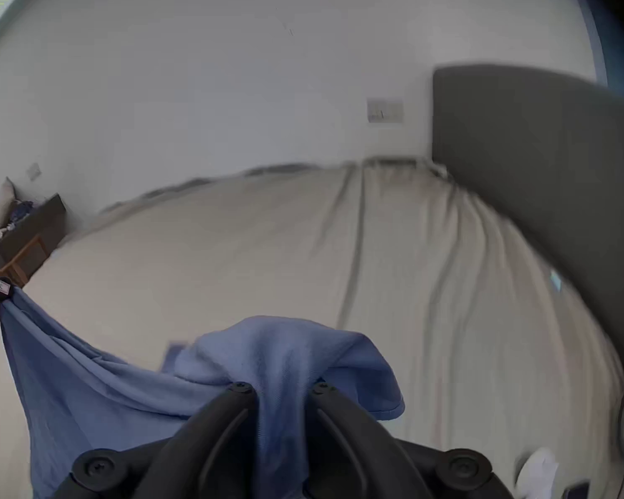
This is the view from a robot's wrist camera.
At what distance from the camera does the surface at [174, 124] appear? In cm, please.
91.5 centimetres.
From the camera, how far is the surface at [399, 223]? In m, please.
0.603 metres.
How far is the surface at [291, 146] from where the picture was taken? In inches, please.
41.7 inches.
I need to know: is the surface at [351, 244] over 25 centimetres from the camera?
Yes.
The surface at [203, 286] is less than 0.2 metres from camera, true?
No.
